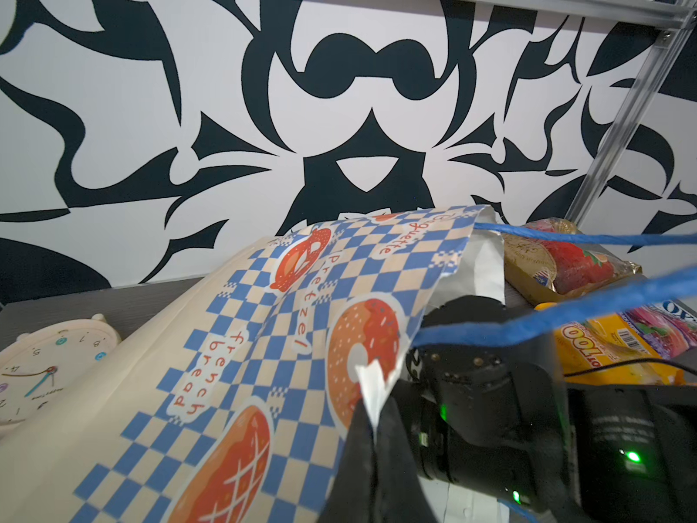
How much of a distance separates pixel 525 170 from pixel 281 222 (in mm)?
544

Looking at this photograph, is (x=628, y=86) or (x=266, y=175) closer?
(x=266, y=175)

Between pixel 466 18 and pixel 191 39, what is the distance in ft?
1.28

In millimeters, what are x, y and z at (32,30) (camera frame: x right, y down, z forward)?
(-337, -231, 333)

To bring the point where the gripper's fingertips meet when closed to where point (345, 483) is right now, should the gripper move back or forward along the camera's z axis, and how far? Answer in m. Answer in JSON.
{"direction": "back", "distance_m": 0.033}

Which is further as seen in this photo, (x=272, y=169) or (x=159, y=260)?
(x=159, y=260)

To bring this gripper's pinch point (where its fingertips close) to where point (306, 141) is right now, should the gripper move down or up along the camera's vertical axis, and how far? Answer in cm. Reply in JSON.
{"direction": "up", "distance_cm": 22.9}

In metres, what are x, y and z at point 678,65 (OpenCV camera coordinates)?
(0.657, -0.365, 0.512)

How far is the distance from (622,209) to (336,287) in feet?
2.76

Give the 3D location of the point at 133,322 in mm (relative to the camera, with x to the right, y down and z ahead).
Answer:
(-303, 80, 446)

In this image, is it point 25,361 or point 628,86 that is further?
point 628,86

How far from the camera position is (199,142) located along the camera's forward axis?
0.44 meters

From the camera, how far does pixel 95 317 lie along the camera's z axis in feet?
1.33

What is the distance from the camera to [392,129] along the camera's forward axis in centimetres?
49.8

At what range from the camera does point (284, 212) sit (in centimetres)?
53.3

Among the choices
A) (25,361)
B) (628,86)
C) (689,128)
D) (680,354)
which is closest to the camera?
(25,361)

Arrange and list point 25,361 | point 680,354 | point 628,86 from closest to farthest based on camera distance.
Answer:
point 25,361 < point 680,354 < point 628,86

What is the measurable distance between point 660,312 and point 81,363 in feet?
2.71

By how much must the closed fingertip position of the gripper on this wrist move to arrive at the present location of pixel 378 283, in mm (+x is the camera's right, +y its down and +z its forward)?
(6, -39, 26)

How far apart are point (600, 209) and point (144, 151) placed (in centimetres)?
96.2

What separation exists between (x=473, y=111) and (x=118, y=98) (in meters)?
0.54

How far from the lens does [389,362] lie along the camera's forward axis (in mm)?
92

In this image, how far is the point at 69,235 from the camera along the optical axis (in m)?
0.46

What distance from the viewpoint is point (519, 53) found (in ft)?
1.56

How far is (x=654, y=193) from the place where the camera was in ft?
1.89

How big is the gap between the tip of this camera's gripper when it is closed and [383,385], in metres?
0.01

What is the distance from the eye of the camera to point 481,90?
0.50 meters
